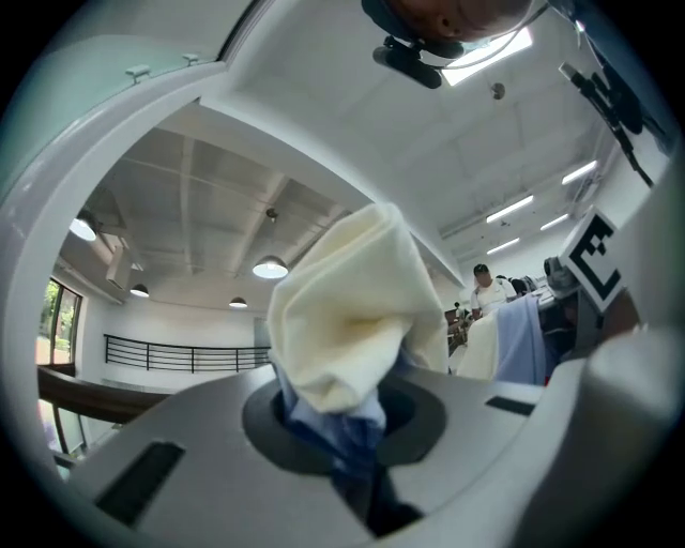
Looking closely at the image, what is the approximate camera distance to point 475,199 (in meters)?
3.159

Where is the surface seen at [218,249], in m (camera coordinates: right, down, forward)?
(-3.412, -0.680, 3.803)

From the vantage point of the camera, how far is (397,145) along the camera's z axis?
208.8 centimetres

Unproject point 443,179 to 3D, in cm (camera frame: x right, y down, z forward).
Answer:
(207.8, -195.8, 270.9)

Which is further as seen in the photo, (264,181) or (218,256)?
(218,256)

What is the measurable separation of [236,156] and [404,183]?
2.968 metres

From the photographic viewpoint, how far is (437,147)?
207.9 cm

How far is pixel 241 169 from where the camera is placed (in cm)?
209.1

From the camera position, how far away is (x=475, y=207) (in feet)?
11.185

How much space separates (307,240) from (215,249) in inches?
102.75

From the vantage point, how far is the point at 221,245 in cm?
365.6

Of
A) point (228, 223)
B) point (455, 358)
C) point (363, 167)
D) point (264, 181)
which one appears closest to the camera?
point (455, 358)

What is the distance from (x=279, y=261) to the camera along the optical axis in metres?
2.189

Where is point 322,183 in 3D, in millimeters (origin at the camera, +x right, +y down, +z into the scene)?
(-137, -634, 1031)

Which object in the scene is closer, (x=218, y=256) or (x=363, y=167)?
(x=363, y=167)

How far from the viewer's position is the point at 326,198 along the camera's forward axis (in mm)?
3083

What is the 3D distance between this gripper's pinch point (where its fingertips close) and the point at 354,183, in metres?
1.274

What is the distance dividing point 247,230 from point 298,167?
3209mm

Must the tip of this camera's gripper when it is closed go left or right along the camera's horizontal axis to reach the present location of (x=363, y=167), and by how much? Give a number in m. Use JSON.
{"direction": "right", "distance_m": 0.223}

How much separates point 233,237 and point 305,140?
11.647 feet

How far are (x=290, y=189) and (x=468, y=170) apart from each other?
11.758 feet

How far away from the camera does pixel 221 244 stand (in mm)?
3616

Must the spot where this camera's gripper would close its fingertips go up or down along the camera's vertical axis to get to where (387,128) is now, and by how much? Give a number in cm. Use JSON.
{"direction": "up", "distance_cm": 219.3}

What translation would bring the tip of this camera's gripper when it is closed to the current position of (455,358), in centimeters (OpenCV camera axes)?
(107.1, 74.7, 114.4)

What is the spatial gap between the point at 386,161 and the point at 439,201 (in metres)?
1.802

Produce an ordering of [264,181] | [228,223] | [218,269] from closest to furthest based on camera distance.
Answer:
[264,181] → [228,223] → [218,269]
